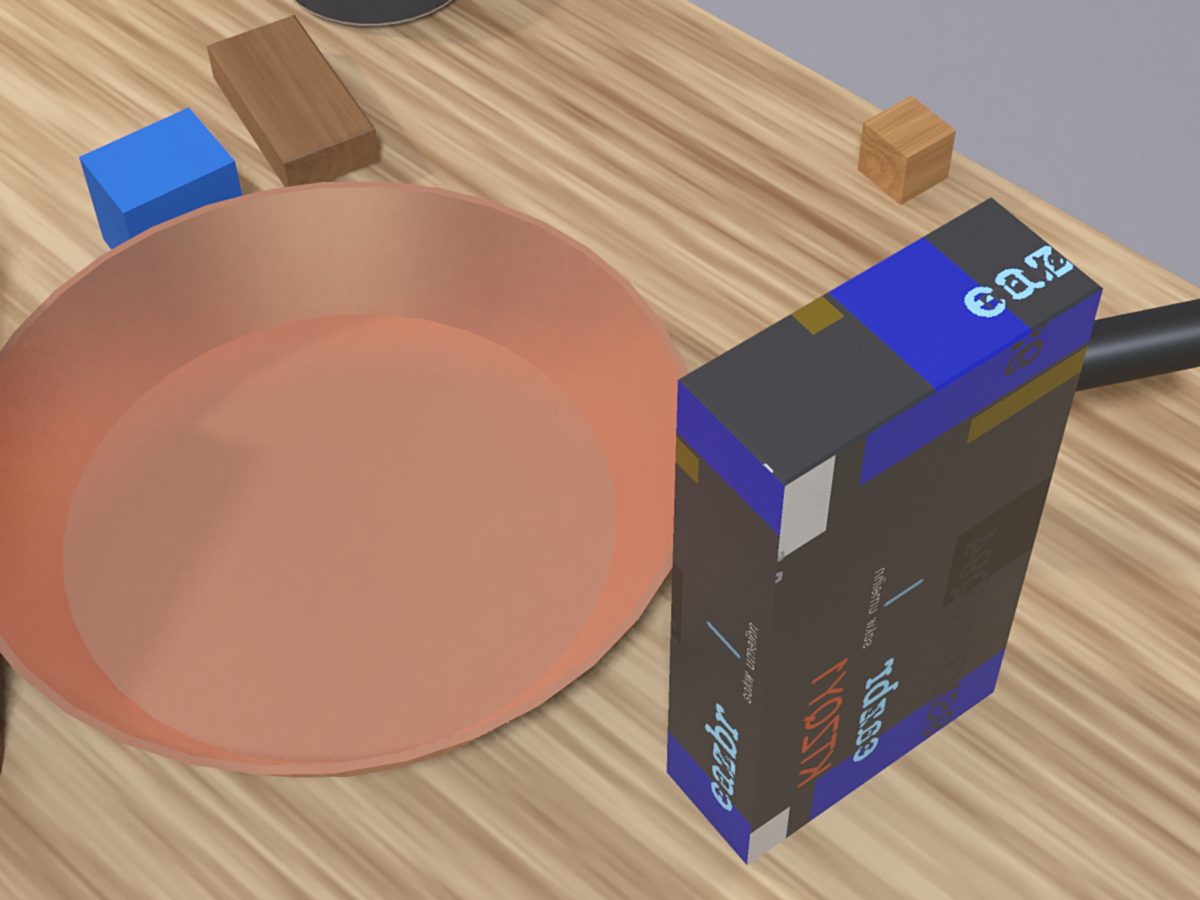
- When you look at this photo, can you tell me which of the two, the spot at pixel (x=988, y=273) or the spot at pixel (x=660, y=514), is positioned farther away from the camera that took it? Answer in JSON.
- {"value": "spot at pixel (x=660, y=514)"}
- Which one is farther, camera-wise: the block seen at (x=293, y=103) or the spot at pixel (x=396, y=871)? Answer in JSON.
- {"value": "block seen at (x=293, y=103)"}
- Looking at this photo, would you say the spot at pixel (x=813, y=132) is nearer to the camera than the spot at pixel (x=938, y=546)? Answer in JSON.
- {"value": false}
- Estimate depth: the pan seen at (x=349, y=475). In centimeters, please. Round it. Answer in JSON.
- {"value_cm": 69}
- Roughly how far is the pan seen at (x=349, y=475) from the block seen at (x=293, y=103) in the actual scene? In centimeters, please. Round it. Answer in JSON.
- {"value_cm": 17}
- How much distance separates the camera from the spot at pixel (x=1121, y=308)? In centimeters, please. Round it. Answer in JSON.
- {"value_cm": 74}
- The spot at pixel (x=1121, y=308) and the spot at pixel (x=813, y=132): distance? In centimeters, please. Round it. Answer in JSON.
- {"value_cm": 14}
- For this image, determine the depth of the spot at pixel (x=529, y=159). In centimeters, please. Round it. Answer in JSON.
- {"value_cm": 79}
